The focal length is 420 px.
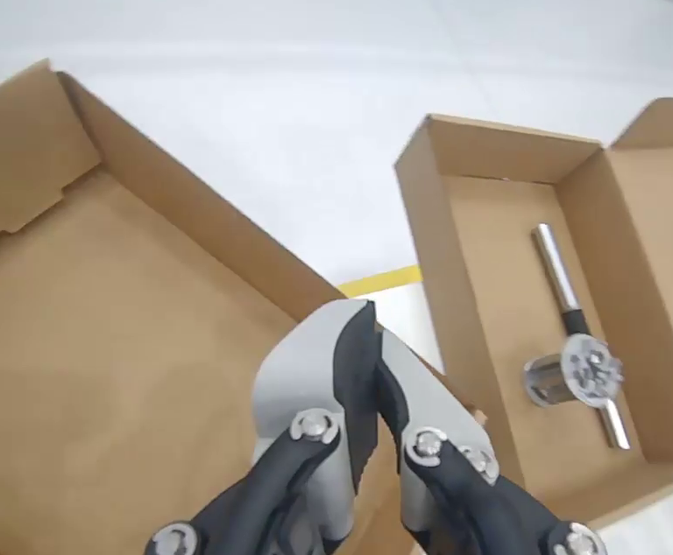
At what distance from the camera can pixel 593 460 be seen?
0.341 meters

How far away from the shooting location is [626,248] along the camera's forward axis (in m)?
0.384

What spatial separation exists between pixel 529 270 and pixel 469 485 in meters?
0.365

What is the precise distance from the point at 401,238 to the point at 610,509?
28.9 cm

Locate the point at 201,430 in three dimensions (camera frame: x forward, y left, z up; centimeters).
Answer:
(24.9, 8.3, -9.3)

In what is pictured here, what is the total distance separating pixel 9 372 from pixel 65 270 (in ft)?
0.230

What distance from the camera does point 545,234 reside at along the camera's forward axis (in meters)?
0.407

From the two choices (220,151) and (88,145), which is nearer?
(88,145)

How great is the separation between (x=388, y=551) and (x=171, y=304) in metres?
0.208

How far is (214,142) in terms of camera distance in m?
0.583

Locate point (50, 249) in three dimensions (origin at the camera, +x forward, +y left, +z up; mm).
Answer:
(278, 186, 18)

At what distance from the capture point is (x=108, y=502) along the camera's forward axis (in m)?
0.217

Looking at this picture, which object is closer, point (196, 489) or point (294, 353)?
point (294, 353)

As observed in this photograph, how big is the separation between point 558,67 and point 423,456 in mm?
1712

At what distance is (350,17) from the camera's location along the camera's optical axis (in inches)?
44.57

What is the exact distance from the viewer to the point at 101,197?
30.5 centimetres

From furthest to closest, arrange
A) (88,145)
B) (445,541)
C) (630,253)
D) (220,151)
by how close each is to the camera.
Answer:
(220,151) > (630,253) > (88,145) > (445,541)

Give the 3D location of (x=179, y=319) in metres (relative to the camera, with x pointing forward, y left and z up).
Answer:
(0.275, 0.102, -0.027)

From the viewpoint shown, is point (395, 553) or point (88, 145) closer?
point (395, 553)

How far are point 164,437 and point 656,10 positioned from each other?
118.02 inches

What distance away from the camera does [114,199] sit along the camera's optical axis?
1.000 ft

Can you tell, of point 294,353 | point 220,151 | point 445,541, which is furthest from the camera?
point 220,151

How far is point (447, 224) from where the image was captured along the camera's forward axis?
0.328 meters
